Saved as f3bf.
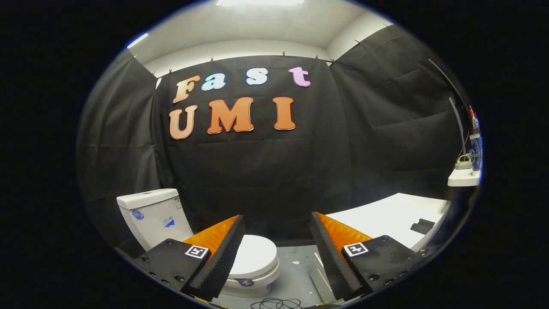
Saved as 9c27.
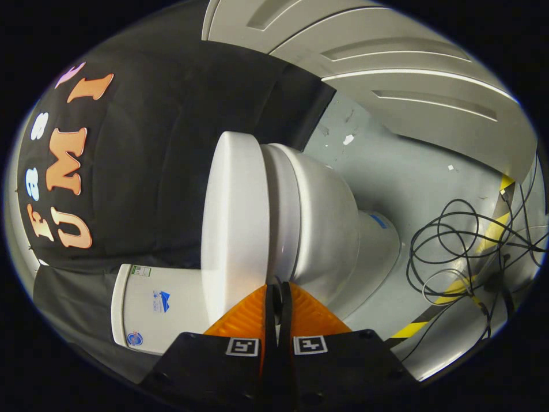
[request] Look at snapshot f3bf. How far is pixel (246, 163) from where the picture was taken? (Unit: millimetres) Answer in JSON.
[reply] {"value_mm": 1136}
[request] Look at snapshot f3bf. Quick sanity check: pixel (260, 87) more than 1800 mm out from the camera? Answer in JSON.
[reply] {"value": false}
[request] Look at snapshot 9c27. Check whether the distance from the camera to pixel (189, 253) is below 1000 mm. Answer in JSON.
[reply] {"value": false}
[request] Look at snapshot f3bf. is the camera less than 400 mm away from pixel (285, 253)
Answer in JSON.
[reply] {"value": false}
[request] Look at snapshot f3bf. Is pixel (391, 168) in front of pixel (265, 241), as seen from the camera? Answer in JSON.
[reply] {"value": false}
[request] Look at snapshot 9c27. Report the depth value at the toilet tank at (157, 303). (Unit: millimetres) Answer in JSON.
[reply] {"value_mm": 395}
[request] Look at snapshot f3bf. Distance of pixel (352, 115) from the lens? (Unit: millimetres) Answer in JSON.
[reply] {"value_mm": 1111}
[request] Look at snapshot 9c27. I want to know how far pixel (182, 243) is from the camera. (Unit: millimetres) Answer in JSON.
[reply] {"value_mm": 1158}
